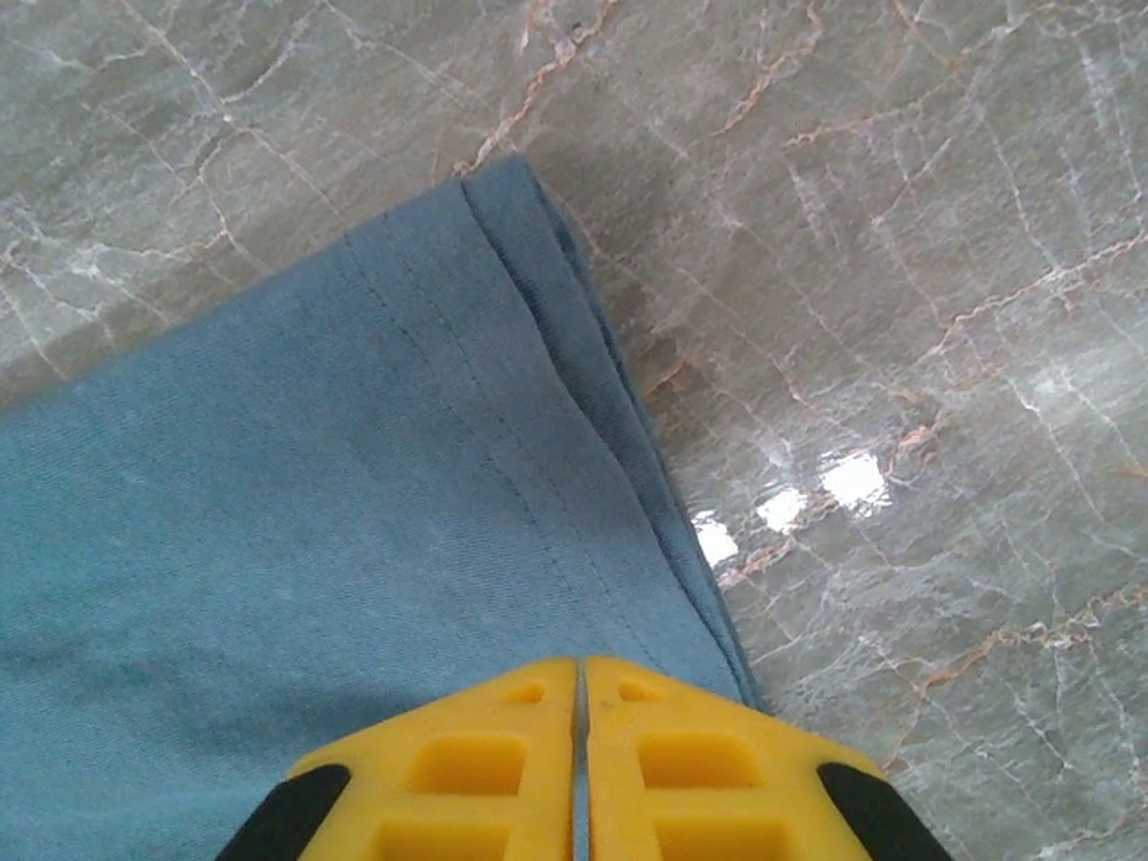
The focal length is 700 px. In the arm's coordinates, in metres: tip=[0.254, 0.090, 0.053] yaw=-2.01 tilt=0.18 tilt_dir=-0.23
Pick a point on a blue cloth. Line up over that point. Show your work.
Blue cloth: at (377, 488)
Spot straight below the gripper: (590, 579)
Error right in the image ≈ -0.036 m
Error up in the image ≈ 0.017 m
Image right, in the arm's axes = (cos(yaw), sin(yaw)) = (cos(-2.01), sin(-2.01)) = (-0.425, -0.905)
Image up, in the arm's axes = (-sin(yaw), cos(yaw)) = (0.905, -0.425)
Move = error right * image right + error up * image up = -0.036 * (-0.425, -0.905) + 0.017 * (0.905, -0.425) = (0.031, 0.025) m
Goal = tip + move = (0.254, 0.090) + (0.031, 0.025) = (0.285, 0.115) m
Length of the move = sqrt(0.031^2 + 0.025^2) = 0.040 m
Lined up before moving (within 0.02 m)? 0.040 >= 0.02, so no
